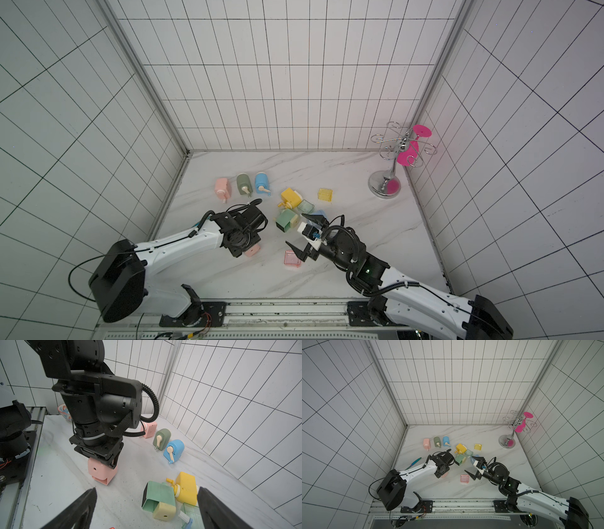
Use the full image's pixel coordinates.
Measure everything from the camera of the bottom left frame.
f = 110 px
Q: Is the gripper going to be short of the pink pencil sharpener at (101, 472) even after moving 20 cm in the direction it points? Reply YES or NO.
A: NO
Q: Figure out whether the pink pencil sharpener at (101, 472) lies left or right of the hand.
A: Hmm, left.
